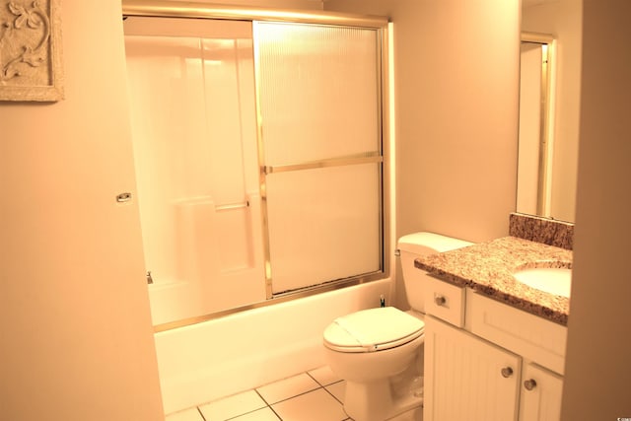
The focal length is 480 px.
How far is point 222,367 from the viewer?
98.8 inches

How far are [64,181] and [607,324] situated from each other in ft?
5.50

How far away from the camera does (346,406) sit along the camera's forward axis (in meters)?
2.32

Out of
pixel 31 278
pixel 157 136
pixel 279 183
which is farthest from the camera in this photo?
pixel 157 136

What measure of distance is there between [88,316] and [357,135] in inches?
68.5

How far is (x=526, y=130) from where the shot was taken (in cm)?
204

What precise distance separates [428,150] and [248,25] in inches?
61.8

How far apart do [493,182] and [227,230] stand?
1959 mm

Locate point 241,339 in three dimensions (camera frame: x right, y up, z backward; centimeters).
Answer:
(-40, -69, -255)

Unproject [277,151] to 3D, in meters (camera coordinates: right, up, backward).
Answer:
(-0.21, 0.32, -2.58)

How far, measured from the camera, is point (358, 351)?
80.7 inches

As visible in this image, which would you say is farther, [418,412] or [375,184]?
[375,184]

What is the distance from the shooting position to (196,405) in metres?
2.45

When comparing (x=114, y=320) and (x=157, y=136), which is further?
(x=157, y=136)

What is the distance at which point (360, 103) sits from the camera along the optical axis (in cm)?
280

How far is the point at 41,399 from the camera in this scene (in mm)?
1704

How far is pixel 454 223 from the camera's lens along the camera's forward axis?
2.48 meters

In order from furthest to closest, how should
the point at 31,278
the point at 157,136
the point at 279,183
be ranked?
the point at 157,136 → the point at 279,183 → the point at 31,278

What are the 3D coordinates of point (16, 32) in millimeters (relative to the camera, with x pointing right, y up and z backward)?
(-949, 566, -1509)

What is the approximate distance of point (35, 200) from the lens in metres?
1.63

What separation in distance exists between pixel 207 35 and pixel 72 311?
6.97ft

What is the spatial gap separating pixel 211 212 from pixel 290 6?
58.8 inches

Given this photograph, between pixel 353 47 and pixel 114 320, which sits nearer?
pixel 114 320
